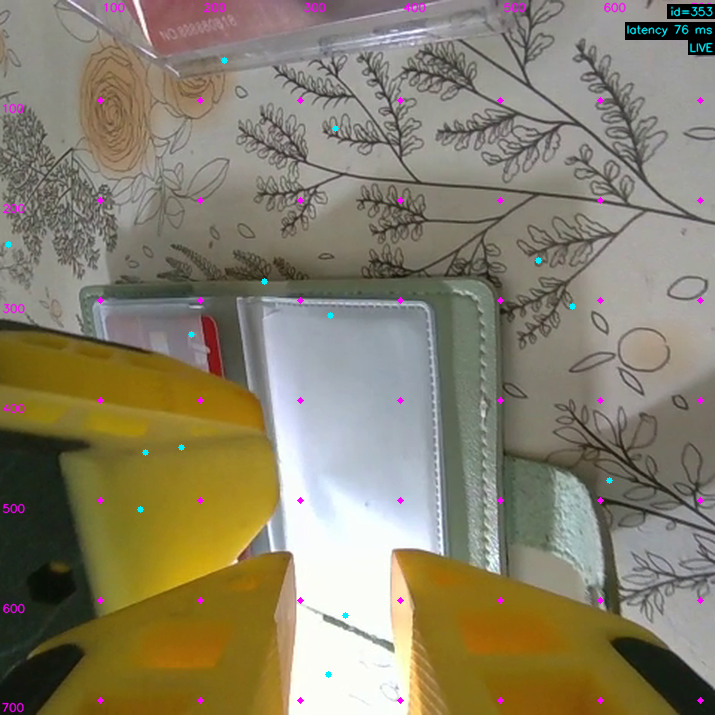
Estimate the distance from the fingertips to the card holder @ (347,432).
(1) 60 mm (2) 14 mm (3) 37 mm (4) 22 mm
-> 1
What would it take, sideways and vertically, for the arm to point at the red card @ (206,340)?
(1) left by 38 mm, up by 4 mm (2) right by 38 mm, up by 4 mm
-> 1
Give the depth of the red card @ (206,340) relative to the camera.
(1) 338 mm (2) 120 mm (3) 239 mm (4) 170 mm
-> 4
